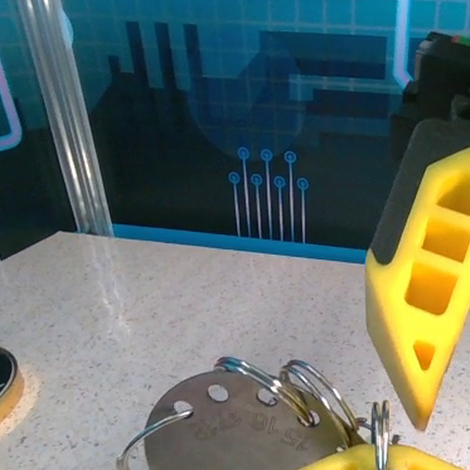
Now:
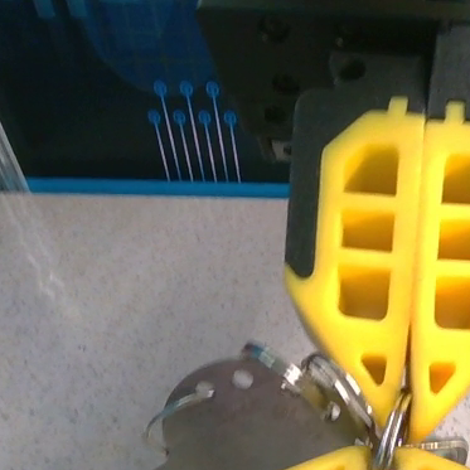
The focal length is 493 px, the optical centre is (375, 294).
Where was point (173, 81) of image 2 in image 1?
[255, 147]
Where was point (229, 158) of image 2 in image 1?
[297, 220]
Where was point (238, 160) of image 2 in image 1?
[305, 223]
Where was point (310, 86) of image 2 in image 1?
moved
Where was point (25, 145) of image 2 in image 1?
[117, 194]
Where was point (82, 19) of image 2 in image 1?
[185, 91]
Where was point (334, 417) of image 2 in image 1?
moved
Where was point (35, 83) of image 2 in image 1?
[136, 142]
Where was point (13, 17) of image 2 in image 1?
[129, 87]
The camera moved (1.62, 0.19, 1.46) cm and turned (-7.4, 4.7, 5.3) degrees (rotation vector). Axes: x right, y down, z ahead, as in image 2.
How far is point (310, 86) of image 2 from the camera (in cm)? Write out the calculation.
In image 1: it moved, so can't triangulate
Estimated depth ≈ 11.7 cm
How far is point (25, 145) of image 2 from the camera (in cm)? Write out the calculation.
In image 1: (117, 194)
Lens distortion: too large to triangulate
Estimated depth ≈ 73.3 cm
